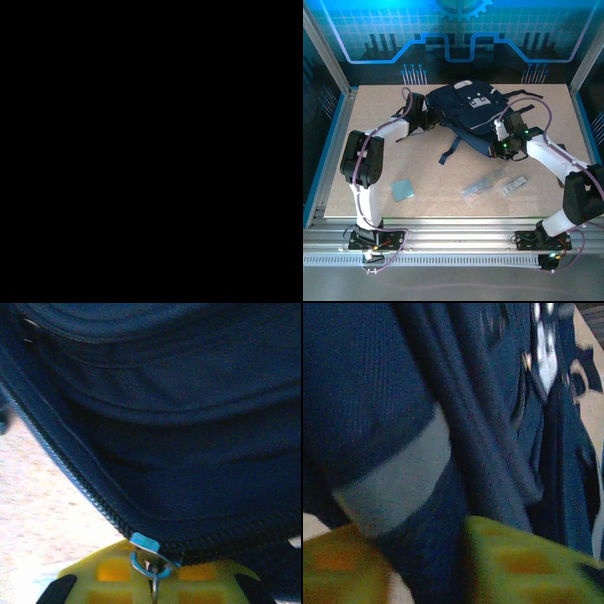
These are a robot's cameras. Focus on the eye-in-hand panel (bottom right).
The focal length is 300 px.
Before approaching the grey-banded strap at (403,486), the arm must first move 0.006m left and 0.029m up.
The grey-banded strap at (403,486) has a depth from the camera of 0.068m.
